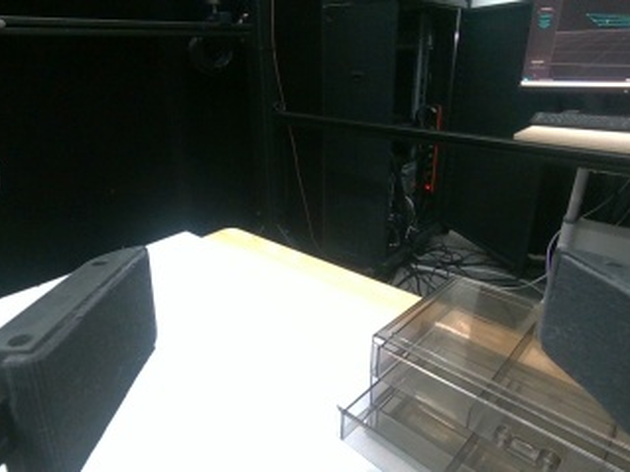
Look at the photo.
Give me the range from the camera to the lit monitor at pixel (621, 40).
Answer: Approximately 51.8 inches
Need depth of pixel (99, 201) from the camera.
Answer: Approximately 47.4 inches
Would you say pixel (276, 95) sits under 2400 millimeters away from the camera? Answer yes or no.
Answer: Yes
